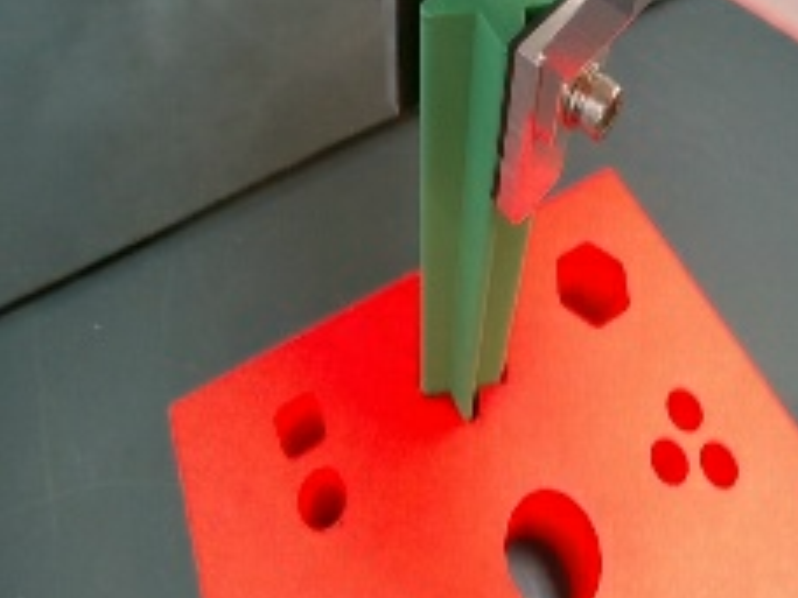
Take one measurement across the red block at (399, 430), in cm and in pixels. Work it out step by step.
True size: about 25.5 cm
Edges: (173, 430), (796, 430)
Size in the image = 796 - 173 = 623 px
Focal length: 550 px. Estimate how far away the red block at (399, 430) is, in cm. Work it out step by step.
Distance = focal length * true size / size in the image = 550 * 25.5 / 623 = 22.5 cm
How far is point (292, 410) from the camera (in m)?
0.230
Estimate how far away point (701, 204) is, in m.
0.347
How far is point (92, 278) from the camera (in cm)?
31.1
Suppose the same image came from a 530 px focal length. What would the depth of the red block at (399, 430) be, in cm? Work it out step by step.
Distance = focal length * true size / size in the image = 530 * 25.5 / 623 = 21.7 cm
